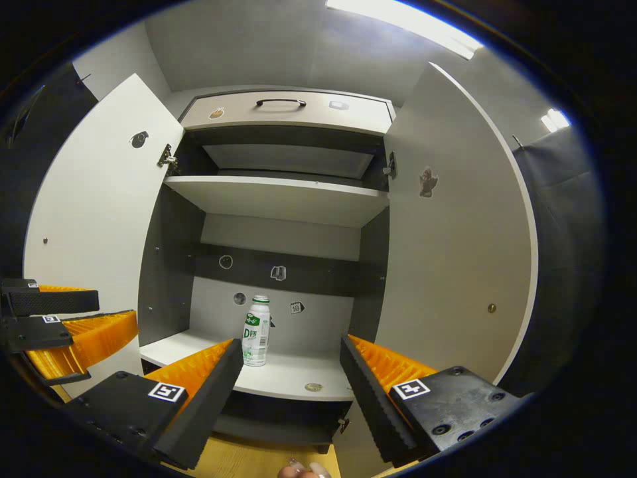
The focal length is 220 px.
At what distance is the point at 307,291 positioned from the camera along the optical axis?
0.573 meters

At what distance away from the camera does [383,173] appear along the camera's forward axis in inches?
15.94

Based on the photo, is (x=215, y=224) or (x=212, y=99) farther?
(x=215, y=224)

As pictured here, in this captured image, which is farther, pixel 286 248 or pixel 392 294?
pixel 286 248

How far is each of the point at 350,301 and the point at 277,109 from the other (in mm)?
599

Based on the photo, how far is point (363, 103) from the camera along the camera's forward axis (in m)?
0.439

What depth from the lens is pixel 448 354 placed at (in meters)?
0.151

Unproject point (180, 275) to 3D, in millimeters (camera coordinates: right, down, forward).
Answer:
(-370, 111, 481)

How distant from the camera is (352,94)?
45.1cm

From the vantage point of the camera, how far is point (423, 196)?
26.4 centimetres

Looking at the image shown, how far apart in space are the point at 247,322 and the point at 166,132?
507 mm

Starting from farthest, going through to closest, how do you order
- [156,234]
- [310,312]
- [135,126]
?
1. [310,312]
2. [156,234]
3. [135,126]

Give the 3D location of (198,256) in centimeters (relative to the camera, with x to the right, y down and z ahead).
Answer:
(-36.1, 6.0, 56.6)

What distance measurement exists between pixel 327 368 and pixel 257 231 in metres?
0.472

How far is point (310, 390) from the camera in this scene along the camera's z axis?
32.4 centimetres

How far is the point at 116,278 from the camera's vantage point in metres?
0.235

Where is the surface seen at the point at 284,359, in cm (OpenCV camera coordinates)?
(-7.8, 35.8, 46.9)

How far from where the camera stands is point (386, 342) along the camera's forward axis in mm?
293

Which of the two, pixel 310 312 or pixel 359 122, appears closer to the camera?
pixel 359 122

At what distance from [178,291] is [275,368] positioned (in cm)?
34.5

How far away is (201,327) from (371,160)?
74.3cm

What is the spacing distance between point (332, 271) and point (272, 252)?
17.9cm

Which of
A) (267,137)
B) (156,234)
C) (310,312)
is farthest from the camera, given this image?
(310,312)
